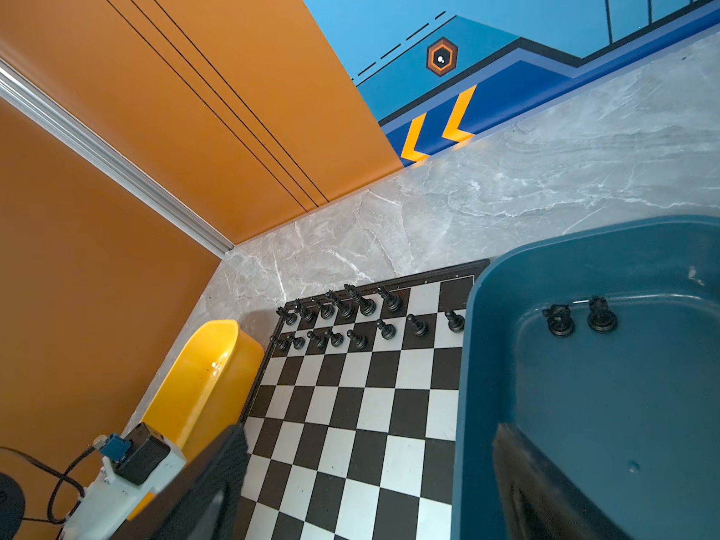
### width of the hexagon badge @ (443, 50)? Give it in cm. Round it. Digits only.
5

### Estimate depth: the board @ (349, 416). Give it in cm. Round it. Digits only.
30

### Kindly provide the distance between the black chessman @ (419, 327) and the hexagon badge @ (443, 50). Give it in cm. Round it. Digits only.
37

### Of the hexagon badge @ (443, 50) and the black chessman @ (419, 327), which lies nearer to the camera?
black chessman

